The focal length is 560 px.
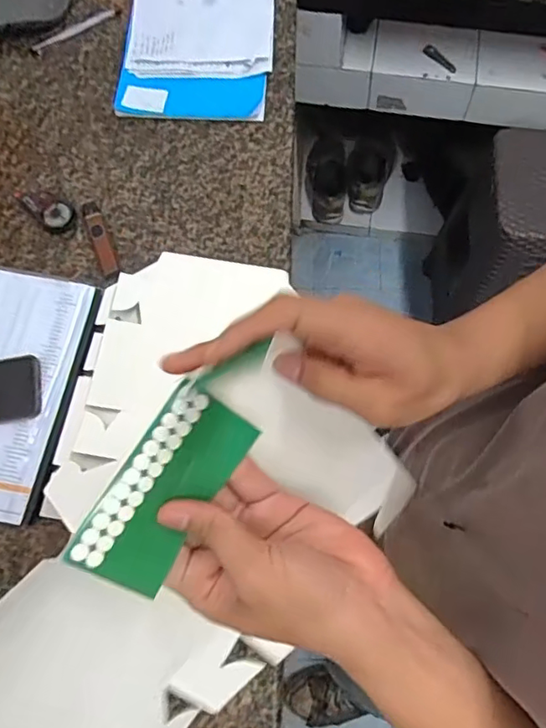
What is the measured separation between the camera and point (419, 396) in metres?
0.310

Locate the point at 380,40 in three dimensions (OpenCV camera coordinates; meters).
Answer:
(0.201, -0.597, 1.032)

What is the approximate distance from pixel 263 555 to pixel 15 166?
71.9cm

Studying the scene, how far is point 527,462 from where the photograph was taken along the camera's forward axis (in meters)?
0.322

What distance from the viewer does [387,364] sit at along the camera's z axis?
0.296 m

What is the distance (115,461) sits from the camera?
658 millimetres

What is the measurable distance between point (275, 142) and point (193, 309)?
277 mm

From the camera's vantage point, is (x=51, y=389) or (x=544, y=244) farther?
(x=544, y=244)

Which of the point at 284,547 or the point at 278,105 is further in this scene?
the point at 278,105

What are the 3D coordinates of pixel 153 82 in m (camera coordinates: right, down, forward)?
(-0.167, -0.401, 0.829)

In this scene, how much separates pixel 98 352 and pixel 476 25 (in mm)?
818

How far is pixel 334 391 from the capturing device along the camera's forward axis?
0.306m

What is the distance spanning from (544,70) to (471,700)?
1107 mm

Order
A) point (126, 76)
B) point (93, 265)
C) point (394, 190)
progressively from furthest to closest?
point (394, 190) → point (126, 76) → point (93, 265)

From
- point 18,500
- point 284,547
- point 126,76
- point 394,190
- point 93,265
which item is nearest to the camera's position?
point 284,547

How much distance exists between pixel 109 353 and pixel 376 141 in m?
1.224

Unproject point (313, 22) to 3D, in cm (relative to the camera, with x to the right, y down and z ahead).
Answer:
(7.2, -58.5, 97.0)

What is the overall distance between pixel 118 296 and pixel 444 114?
807mm

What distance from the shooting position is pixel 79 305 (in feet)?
2.378

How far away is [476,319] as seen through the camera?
14.60 inches

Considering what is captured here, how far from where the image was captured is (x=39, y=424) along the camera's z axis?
26.75 inches

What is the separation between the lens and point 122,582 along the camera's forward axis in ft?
0.970

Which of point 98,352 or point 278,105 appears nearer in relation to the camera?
point 98,352
